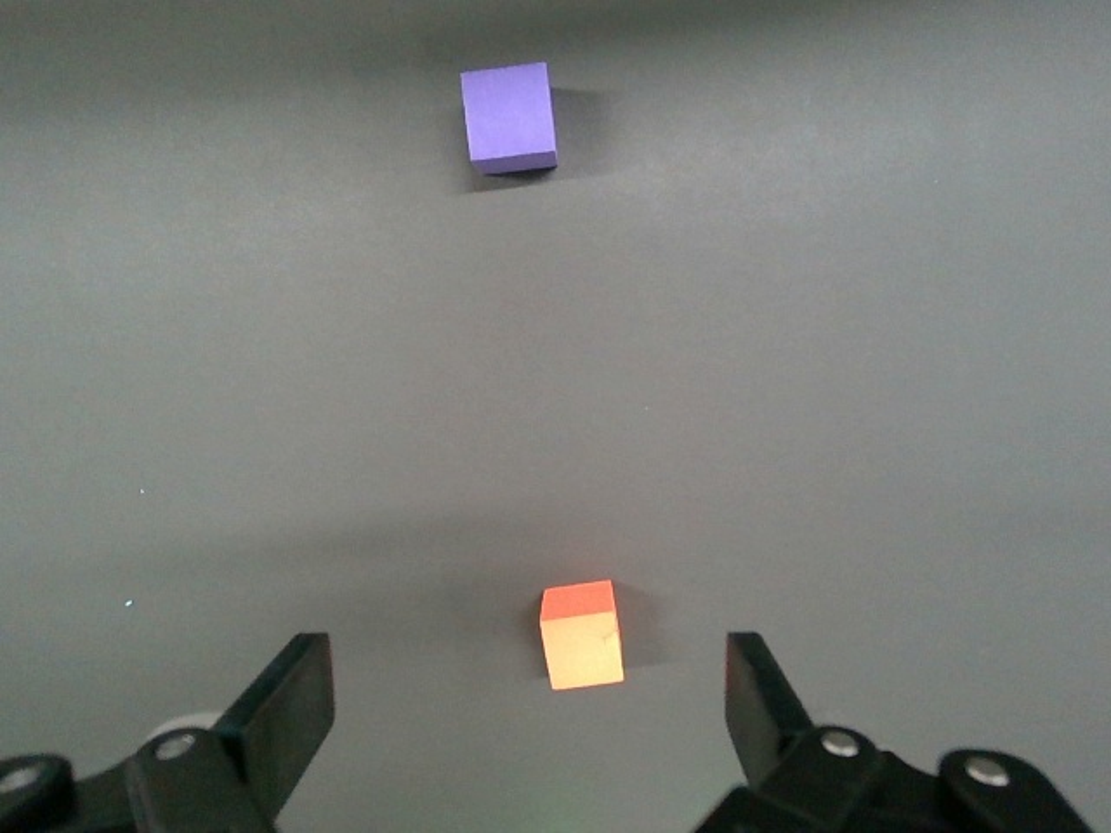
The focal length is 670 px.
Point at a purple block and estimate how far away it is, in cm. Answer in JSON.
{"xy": [507, 99], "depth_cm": 47.6}
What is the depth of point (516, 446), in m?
0.58
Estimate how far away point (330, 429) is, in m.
0.58
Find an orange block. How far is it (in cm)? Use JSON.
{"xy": [580, 634], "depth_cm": 54.9}
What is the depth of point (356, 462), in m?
0.59
